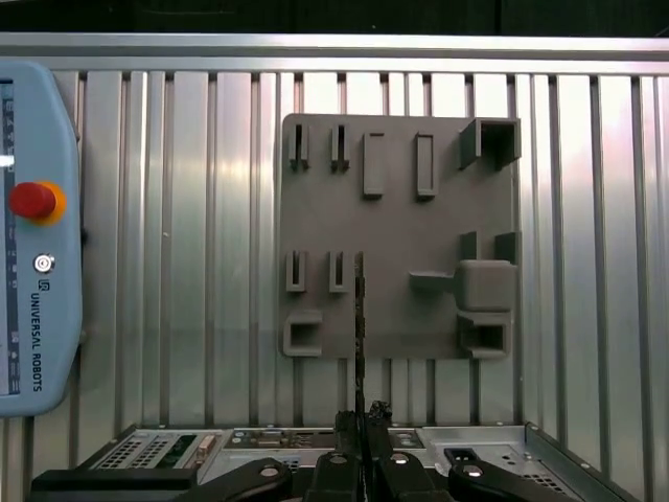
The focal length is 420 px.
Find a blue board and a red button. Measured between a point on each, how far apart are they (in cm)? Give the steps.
Blue board: pixel (40, 246), depth ≈ 33.4 cm
Red button: pixel (31, 199), depth ≈ 31.7 cm
Offset across the image ≈ 3.6 cm
Depth offset = 33.4 - 31.7 = 1.7 cm
Distance = sqrt(offset across the image^2 + depth offset^2) = sqrt(3.6^2 + 1.7^2) = 4.0 cm
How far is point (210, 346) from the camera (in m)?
0.37
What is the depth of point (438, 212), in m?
0.37
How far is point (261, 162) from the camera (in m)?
0.37
